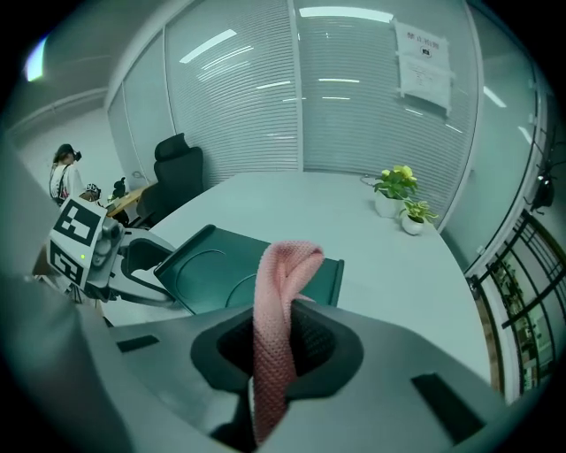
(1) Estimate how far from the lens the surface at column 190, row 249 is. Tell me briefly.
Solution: Looks like 19.9 cm.
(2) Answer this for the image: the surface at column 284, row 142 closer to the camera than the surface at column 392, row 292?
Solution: no
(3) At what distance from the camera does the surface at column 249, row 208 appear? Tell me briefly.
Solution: About 44.0 cm from the camera.
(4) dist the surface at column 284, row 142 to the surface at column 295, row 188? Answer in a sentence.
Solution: It's about 37.7 cm.
